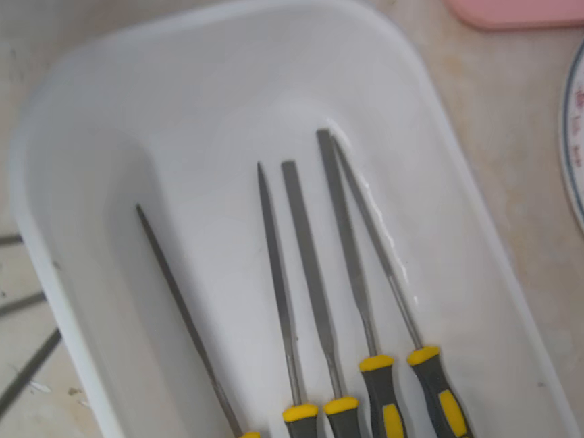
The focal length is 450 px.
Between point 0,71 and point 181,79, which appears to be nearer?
point 181,79

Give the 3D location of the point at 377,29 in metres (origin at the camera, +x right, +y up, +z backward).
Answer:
(0.037, 0.073, -0.197)

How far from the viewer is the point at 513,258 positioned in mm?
254

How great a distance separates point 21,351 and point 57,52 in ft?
0.435

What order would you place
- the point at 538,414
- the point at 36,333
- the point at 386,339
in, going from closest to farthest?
the point at 538,414, the point at 36,333, the point at 386,339

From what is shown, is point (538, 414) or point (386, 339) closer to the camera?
point (538, 414)

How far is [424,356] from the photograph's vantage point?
21.6 cm

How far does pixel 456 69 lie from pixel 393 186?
0.289 ft

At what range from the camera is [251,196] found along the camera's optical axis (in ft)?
0.771

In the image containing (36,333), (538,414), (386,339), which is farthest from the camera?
(386,339)

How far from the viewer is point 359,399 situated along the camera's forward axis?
217 millimetres

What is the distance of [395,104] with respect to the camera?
218 mm

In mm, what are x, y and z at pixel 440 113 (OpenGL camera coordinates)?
(65, 42, -198)

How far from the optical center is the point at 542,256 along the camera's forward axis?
0.257 meters

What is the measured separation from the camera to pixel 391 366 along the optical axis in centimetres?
21.1

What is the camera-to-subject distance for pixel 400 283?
235 mm

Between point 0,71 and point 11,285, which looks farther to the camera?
point 0,71

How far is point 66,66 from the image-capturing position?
0.552ft

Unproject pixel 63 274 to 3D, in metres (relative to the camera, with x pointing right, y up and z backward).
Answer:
(-0.074, -0.018, -0.155)

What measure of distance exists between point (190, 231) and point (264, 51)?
0.278ft

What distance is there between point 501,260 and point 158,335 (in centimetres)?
15.7

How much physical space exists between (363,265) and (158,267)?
10.2 cm

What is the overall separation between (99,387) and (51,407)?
0.071 meters
